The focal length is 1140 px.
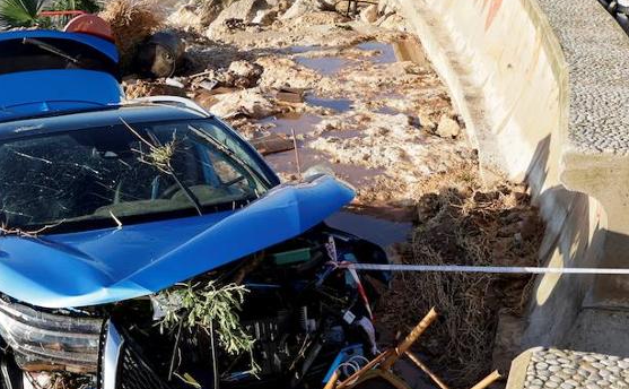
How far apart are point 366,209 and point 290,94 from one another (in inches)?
152

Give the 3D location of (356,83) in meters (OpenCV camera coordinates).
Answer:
(0.46, -1.26, 13.01)

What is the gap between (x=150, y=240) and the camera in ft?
16.4

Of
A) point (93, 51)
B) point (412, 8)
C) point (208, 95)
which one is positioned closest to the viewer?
point (93, 51)

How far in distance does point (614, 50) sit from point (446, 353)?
2681 mm

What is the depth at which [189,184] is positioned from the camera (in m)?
5.74

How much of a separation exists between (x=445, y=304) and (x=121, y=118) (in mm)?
2139

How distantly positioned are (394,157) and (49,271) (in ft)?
19.0

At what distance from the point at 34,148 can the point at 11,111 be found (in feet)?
3.57

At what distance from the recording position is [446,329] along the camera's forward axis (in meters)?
6.62

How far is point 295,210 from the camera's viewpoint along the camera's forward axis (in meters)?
4.83

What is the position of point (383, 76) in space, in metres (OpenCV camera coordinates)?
(0.78, -1.36, 13.29)

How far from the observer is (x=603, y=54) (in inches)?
306

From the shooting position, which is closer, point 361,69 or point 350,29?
point 361,69

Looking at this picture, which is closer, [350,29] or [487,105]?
[487,105]

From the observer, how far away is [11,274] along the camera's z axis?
4675mm

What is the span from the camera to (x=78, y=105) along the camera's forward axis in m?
7.08

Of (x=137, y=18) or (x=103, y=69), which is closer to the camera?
(x=103, y=69)

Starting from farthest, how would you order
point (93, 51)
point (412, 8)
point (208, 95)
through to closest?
point (412, 8) → point (208, 95) → point (93, 51)

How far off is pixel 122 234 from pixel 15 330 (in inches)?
29.7

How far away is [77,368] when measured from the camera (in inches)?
176

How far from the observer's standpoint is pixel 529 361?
4.07 m

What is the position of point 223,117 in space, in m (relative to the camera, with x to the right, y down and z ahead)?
(-0.94, -0.79, 11.56)
